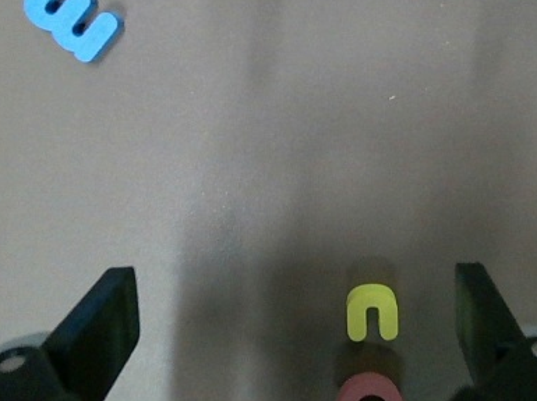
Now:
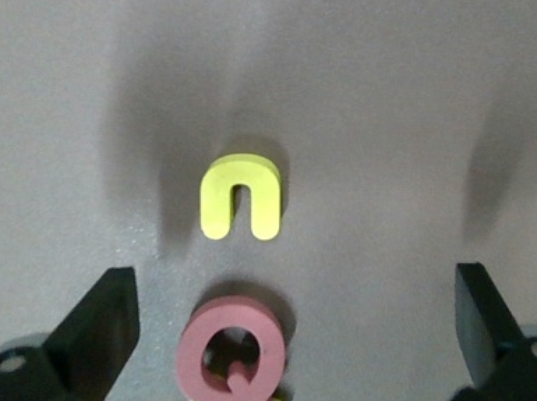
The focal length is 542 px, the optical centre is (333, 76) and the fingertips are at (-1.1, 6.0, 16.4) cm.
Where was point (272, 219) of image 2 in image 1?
[393, 326]
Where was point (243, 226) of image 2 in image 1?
[374, 332]
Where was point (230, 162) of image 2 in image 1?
[366, 293]
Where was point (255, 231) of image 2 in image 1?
[383, 335]
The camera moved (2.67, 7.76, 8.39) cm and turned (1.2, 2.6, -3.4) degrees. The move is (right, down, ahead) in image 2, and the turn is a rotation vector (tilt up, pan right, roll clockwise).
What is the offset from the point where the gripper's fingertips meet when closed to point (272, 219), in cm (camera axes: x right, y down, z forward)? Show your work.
In image 1: (393, 326)
Lens distortion: small
Without the rotation = (393, 326) rotated by (-1.2, -2.6, 3.4) degrees = (353, 341)
Disparity in y = 341 - 219 = 122 px
Pixels from centre = 341 - 76 = 265 px
Depth = (focal length * move down - pixels from centre * move ahead) / disparity = (542 * 7.76 - 265 * 8.39) / 122 = (4205.92 - 2223.35) / 122 = 1982.57 / 122 = 16.3 cm
Right of the camera = (x - centre x) * depth / focal length = (272 - 333) * 16.3 / 542 = -1.8 cm
Down from the camera = (y - centre y) * depth / focal length = (219 - 76) * 16.3 / 542 = 4.3 cm
Offset = (right, down, depth) - fingertips = (-1.8, 4.3, 16.3) - (-1.1, 6.0, 16.4) = (-0.7, -1.7, -0.1) cm
Would the fingertips close on that exact spot? maybe
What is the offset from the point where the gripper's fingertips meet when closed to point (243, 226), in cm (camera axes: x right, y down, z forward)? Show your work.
In image 1: (374, 332)
Lens distortion: small
Without the rotation = (374, 332) rotated by (-1.2, -2.6, 3.4) degrees = (334, 347)
Disparity in y = 347 - 226 = 121 px
Pixels from centre = 347 - 76 = 271 px
Depth = (focal length * move down - pixels from centre * move ahead) / disparity = (542 * 7.76 - 271 * 8.39) / 121 = (4205.92 - 2273.69) / 121 = 1932.23 / 121 = 16.0 cm
Right of the camera = (x - centre x) * depth / focal length = (243 - 333) * 16.0 / 542 = -2.7 cm
Down from the camera = (y - centre y) * depth / focal length = (226 - 76) * 16.0 / 542 = 4.4 cm
Offset = (right, down, depth) - fingertips = (-2.7, 4.4, 16.0) - (-1.1, 6.0, 16.4) = (-1.6, -1.6, -0.4) cm
Would the fingertips close on that exact spot? maybe
